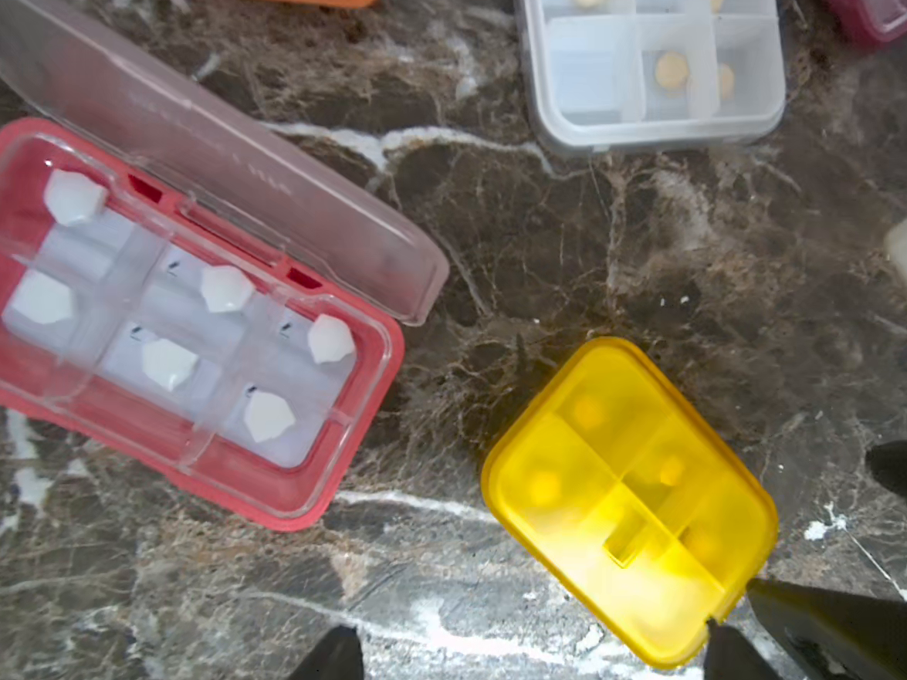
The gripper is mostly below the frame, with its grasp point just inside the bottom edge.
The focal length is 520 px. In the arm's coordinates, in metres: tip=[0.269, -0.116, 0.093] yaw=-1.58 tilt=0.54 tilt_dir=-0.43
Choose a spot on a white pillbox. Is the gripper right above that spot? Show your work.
White pillbox: at (650, 34)
Going straight down, the gripper lands at: (470, 527)
Offset right in the picture ≈ 0.059 m
Offset up in the picture ≈ 0.157 m
Picture right, in the arm's axes = (cos(yaw), sin(yaw)) = (cos(-1.58), sin(-1.58)) = (-0.009, -1.000)
Picture up, in the arm's axes = (-sin(yaw), cos(yaw)) = (1.000, -0.009)
Move = offset right × picture right + offset up × picture up = 0.059 × (-0.009, -1.000) + 0.157 × (1.000, -0.009) = (0.156, -0.060) m
Goal = tip + move = (0.269, -0.116) + (0.156, -0.060) = (0.425, -0.176) m
Length of the move = √(0.156² + (-0.060)²) = 0.167 m
Lined up (within 0.02 m)? 0.167 ≥ 0.02, so no
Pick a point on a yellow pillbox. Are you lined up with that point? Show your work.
Yellow pillbox: at (630, 500)
Going straight down, the gripper lands at: (470, 527)
Offset right in the picture ≈ 0.050 m
Offset up in the picture ≈ 0.010 m
Picture right, in the arm's axes = (cos(yaw), sin(yaw)) = (cos(-1.58), sin(-1.58)) = (-0.009, -1.000)
Picture up, in the arm's axes = (-sin(yaw), cos(yaw)) = (1.000, -0.009)
Move = offset right × picture right + offset up × picture up = 0.050 × (-0.009, -1.000) + 0.010 × (1.000, -0.009) = (0.010, -0.050) m
Goal = tip + move = (0.269, -0.116) + (0.010, -0.050) = (0.279, -0.166) m
Length of the move = √(0.010² + (-0.050)²) = 0.051 m
Lined up (within 0.02 m)? 0.051 ≥ 0.02, so no
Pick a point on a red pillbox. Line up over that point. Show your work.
Red pillbox: at (140, 351)
Going straight down, the gripper lands at: (470, 527)
Offset right in the picture ≈ -0.097 m
Offset up in the picture ≈ 0.056 m
Picture right, in the arm's axes = (cos(yaw), sin(yaw)) = (cos(-1.58), sin(-1.58)) = (-0.009, -1.000)
Picture up, in the arm's axes = (-sin(yaw), cos(yaw)) = (1.000, -0.009)
Move = offset right × picture right + offset up × picture up = -0.097 × (-0.009, -1.000) + 0.056 × (1.000, -0.009) = (0.057, 0.096) m
Goal = tip + move = (0.269, -0.116) + (0.057, 0.096) = (0.326, -0.020) m
Length of the move = √(0.057² + 0.096²) = 0.112 m
Lined up before moving (within 0.02 m)? 0.112 ≥ 0.02, so no
